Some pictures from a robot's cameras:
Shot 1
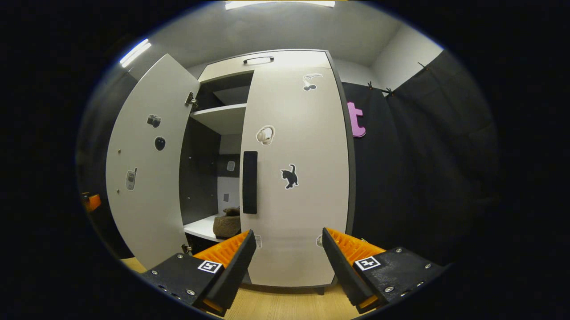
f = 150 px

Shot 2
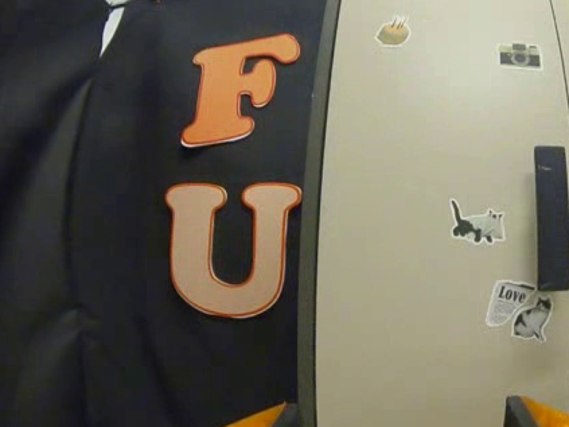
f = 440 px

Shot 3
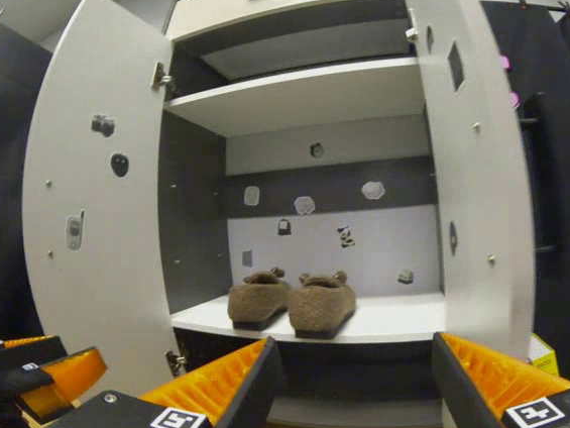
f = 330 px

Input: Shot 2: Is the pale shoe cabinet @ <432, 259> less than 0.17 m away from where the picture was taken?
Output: No.
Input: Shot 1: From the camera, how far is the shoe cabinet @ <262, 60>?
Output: ~0.409 m.
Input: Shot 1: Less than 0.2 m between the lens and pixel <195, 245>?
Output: No.
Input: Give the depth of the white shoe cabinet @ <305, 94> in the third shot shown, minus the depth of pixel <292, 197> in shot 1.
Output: 0.241 m.
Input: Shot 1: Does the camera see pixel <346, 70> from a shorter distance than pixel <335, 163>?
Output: No.
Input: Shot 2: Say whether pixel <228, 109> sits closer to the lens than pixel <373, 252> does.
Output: No.
